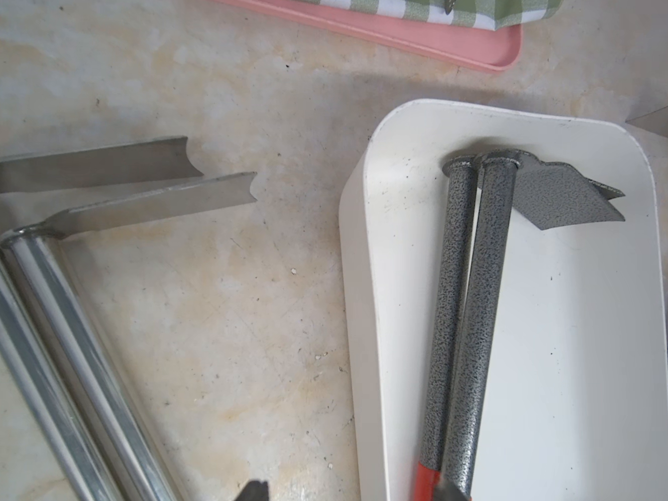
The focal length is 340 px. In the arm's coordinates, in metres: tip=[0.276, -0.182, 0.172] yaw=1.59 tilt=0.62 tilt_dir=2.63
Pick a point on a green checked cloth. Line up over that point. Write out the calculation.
Green checked cloth: at (492, 5)
Spot straight below the gripper: (263, 380)
Error right in the picture ≈ 0.196 m
Error up in the picture ≈ 0.302 m
Picture right, in the arm's axes = (cos(yaw), sin(yaw)) = (cos(1.59), sin(1.59)) = (-0.019, 1.000)
Picture up, in the arm's axes = (-sin(yaw), cos(yaw)) = (-1.000, -0.019)
Move = error right × picture right + error up × picture up = 0.196 × (-0.019, 1.000) + 0.302 × (-1.000, -0.019) = (-0.306, 0.190) m
Goal = tip + move = (0.276, -0.182) + (-0.306, 0.190) = (-0.030, 0.008) m
Distance to move = √((-0.306)² + 0.190²) = 0.360 m
Lined up to begin with (within 0.02 m)? 0.360 ≥ 0.02, so no
